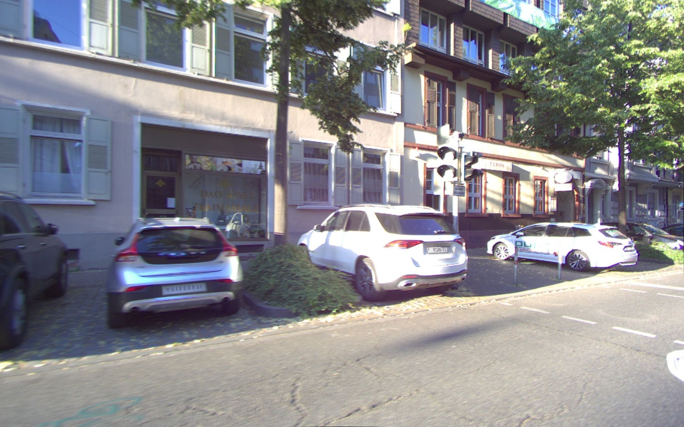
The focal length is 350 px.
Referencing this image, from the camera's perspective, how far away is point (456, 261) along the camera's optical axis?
6.57 m

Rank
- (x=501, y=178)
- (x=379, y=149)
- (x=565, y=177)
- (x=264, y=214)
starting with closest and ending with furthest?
(x=264, y=214) < (x=379, y=149) < (x=501, y=178) < (x=565, y=177)

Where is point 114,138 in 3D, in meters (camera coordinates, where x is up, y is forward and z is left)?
(2.07, 9.82, 6.45)

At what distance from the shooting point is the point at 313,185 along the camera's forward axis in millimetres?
13494

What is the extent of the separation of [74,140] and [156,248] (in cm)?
770

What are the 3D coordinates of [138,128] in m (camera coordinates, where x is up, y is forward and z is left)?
(2.44, 10.18, 5.97)

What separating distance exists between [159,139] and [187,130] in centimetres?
82

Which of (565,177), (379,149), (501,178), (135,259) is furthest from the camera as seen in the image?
(565,177)

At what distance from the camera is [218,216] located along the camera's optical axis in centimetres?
1167

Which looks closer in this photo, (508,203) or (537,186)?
(508,203)

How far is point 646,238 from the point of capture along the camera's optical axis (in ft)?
48.1

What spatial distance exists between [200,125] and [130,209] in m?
3.16

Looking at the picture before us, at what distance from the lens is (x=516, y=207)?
1908 centimetres

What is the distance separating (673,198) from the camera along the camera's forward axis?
93.4 feet

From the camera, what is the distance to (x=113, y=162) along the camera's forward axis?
9853 mm

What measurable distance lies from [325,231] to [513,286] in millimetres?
4367

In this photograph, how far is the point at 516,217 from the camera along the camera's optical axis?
1904 cm

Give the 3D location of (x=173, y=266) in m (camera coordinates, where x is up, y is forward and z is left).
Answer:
(-0.63, 4.56, 2.22)

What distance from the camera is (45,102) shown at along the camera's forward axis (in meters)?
9.07

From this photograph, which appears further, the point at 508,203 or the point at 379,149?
the point at 508,203

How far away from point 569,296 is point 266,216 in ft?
29.3

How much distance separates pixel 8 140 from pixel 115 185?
2.43 m

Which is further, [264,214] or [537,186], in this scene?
[537,186]
